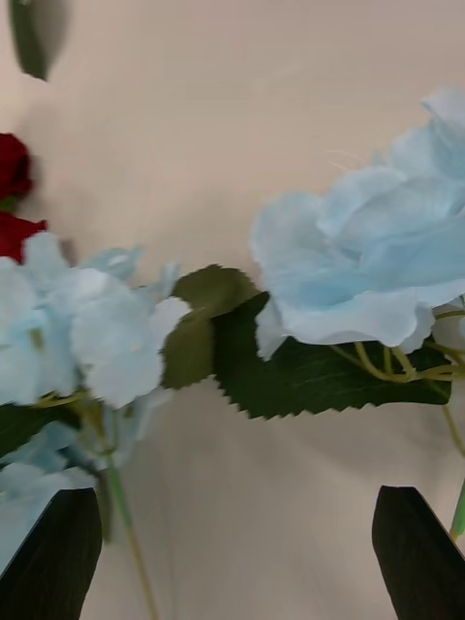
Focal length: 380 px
Question: How do point x=163, y=577 and point x=86, y=177 compare, which is closer to the camera?
Answer: It's point x=163, y=577.

Question: How far from the camera would you say point x=265, y=167 is?
Answer: Estimated at 0.207 meters.

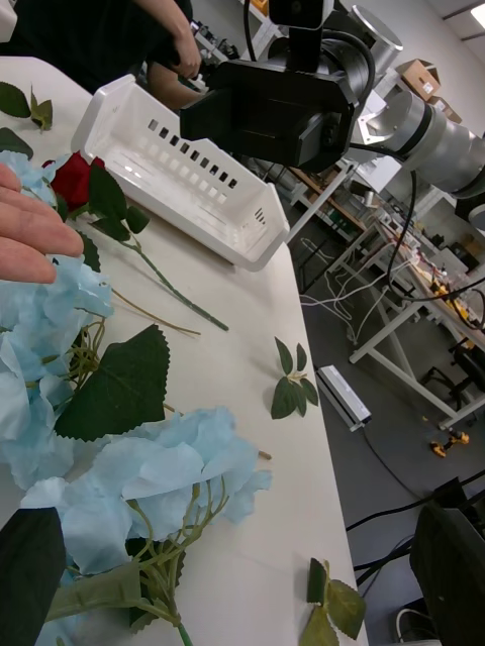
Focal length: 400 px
Question: How do point x=343, y=357 and point x=89, y=36 compare, which is closer to the camera?
Answer: It's point x=89, y=36.

Question: How far from the camera would you say point x=392, y=338 is?
Answer: Estimated at 3.349 meters.

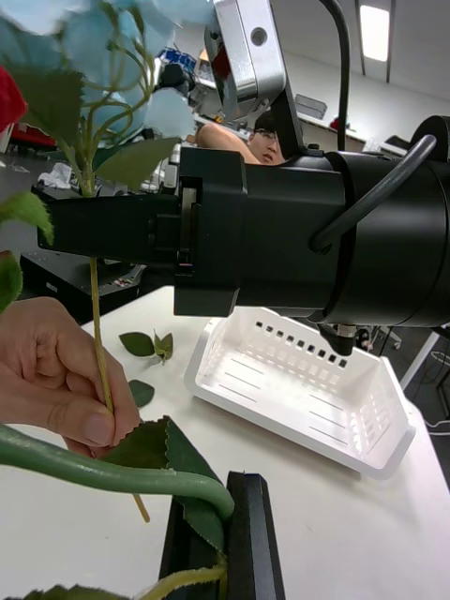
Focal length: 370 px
Question: How do point x=394, y=82 and point x=289, y=509 compare, which is closer to the camera?
Answer: It's point x=289, y=509.

Question: How far from the camera would you say point x=233, y=462 is?
Answer: Estimated at 0.524 meters.

